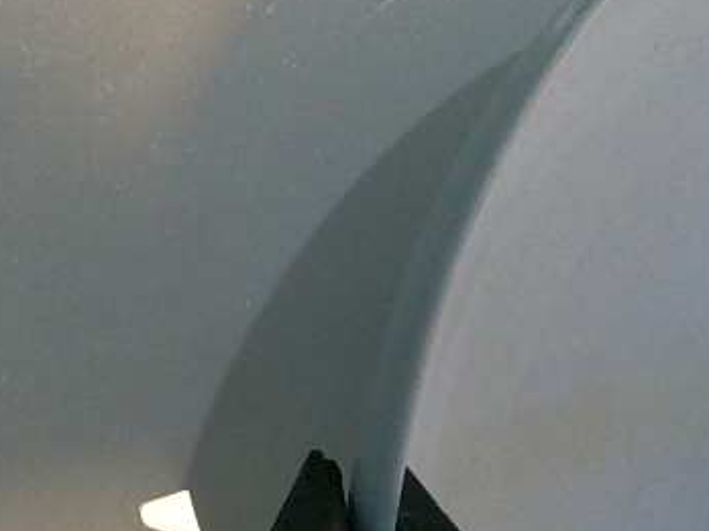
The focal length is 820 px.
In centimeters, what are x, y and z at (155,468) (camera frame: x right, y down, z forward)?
(-2.9, 2.9, 11.4)

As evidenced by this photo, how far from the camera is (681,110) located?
13.4cm

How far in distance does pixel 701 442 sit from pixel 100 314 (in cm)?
10.4

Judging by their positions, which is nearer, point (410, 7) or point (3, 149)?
point (3, 149)

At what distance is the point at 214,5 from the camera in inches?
4.44

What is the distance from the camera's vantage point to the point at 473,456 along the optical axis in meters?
0.117

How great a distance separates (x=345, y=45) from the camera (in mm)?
122

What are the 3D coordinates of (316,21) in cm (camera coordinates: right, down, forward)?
(-0.6, -3.5, 12.0)

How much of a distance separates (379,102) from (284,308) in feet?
0.112

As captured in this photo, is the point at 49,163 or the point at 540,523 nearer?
the point at 49,163

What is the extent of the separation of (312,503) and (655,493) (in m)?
0.079

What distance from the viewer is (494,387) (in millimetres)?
118

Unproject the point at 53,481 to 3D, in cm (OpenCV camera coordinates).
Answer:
(-4.2, 3.0, 10.8)

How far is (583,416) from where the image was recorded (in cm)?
12.8

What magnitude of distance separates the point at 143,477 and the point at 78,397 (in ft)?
0.050

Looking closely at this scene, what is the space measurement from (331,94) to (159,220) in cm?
3.2

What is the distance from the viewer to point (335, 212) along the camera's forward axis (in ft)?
0.398

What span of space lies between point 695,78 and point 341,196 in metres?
0.060

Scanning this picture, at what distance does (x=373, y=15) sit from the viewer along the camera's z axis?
0.124m

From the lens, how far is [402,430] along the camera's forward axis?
9.4 centimetres

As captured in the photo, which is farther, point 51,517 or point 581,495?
point 581,495
